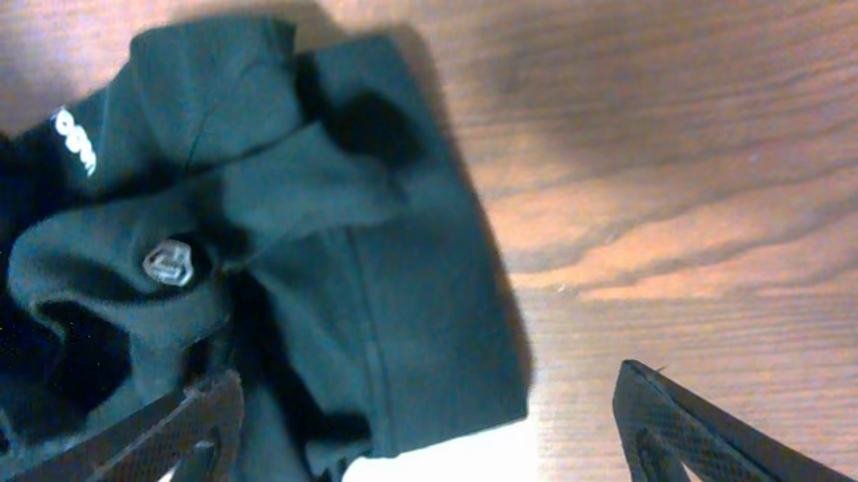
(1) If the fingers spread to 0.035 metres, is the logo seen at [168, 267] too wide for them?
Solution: No.
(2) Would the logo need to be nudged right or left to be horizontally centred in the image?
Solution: right
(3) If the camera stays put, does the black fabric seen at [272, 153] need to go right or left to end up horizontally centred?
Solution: right
